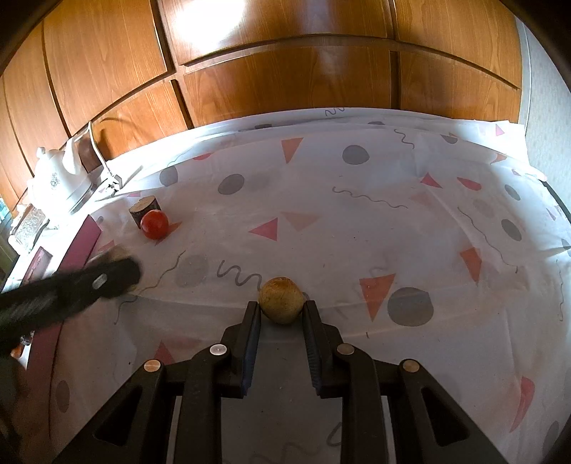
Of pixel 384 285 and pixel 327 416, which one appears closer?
pixel 327 416

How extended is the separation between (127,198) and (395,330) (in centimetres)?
33.2

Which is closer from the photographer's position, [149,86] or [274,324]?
[274,324]

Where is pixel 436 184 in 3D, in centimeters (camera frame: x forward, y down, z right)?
(18.5, -6.9, 16.7)

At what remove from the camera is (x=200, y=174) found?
0.243 metres

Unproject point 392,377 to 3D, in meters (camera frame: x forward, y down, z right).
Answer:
(0.065, 0.049, 0.042)

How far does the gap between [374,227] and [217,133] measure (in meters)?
0.324

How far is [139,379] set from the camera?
0.055 m

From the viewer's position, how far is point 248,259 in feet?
0.515

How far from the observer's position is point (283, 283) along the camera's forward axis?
117 mm

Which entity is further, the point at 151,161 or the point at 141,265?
the point at 151,161

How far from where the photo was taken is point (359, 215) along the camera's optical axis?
0.555ft

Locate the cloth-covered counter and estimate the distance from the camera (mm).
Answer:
(357, 221), 165 mm

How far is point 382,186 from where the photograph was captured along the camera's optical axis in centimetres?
19.1

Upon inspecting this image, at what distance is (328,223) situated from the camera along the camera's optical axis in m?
0.168

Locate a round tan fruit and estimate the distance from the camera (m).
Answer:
(281,300), 0.112 m

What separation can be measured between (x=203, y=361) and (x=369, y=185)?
7.69 inches

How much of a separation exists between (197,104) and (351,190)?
0.334 meters

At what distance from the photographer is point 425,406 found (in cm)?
4.4
